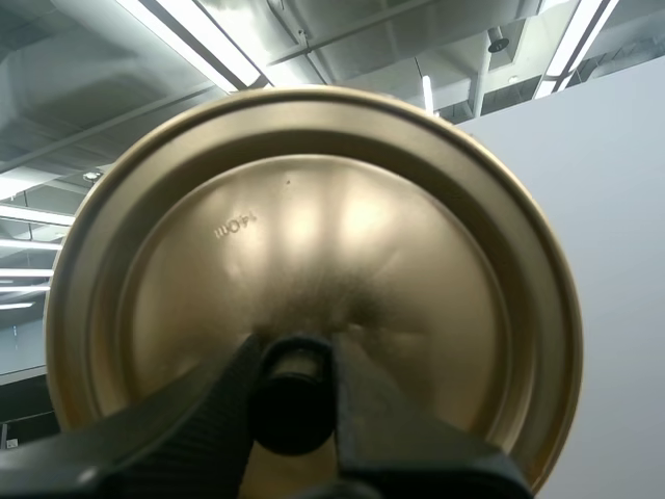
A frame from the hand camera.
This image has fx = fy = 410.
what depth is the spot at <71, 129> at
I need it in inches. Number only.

125.9

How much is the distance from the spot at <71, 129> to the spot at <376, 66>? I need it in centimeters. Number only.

247.8

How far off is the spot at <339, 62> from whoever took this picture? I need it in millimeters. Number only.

3068

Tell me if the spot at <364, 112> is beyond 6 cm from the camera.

Yes

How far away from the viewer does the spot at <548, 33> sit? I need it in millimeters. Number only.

3353

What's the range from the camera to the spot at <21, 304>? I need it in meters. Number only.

4.555

